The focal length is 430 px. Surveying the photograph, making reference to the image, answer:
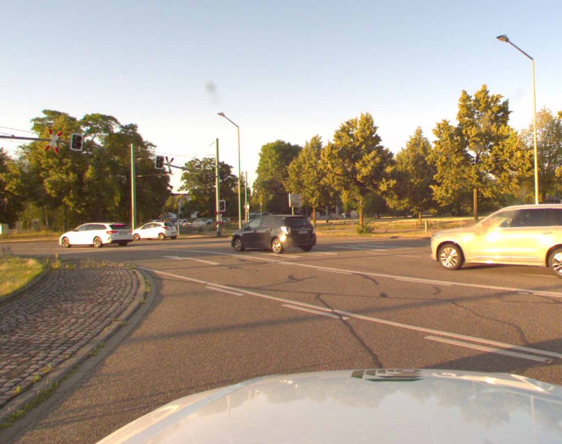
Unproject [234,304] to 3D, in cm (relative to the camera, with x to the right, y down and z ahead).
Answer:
(-69, 140, 776)

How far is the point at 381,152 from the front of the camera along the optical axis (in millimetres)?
32740

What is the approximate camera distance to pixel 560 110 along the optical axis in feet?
60.3

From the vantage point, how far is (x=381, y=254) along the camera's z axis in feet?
53.0

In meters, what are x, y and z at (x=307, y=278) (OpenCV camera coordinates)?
(0.75, 1.36, 10.57)

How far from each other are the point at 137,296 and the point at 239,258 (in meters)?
8.12

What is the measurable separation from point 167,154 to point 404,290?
96.9ft

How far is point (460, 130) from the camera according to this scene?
2389 cm

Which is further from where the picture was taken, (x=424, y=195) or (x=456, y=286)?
(x=424, y=195)

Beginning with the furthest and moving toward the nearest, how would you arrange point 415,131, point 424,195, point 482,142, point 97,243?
point 415,131 > point 424,195 > point 97,243 > point 482,142

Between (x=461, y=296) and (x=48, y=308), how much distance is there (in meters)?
6.85

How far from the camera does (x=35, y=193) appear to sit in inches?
1822

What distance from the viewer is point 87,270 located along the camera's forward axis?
13592 mm

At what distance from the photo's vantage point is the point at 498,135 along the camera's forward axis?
23.1 metres

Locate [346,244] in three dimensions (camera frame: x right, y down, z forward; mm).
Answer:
(3656, 1212, 22780)

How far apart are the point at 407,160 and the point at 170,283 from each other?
3073 centimetres

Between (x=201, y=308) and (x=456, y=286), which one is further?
(x=456, y=286)

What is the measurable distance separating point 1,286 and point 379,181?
26.1 meters

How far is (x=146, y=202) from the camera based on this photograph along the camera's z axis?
64581mm

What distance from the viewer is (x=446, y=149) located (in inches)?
912

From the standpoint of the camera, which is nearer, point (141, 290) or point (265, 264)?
point (141, 290)

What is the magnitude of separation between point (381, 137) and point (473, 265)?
24327 mm

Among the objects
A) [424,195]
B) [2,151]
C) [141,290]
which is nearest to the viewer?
[141,290]
